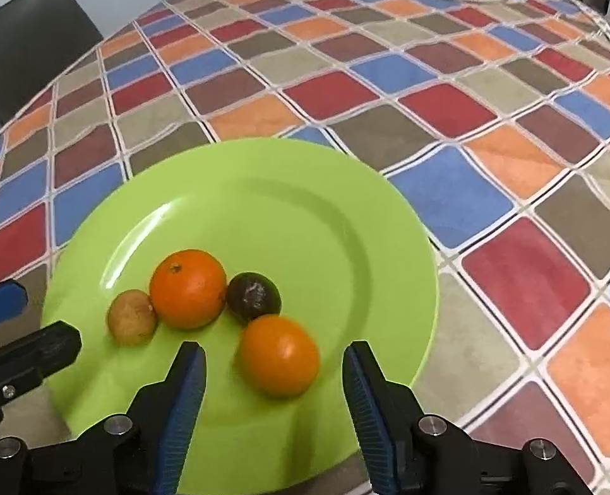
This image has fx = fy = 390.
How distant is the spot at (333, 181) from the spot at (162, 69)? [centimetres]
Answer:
30.8 cm
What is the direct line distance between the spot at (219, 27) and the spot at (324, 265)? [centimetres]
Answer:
43.4 cm
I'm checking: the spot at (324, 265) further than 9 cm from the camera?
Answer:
yes
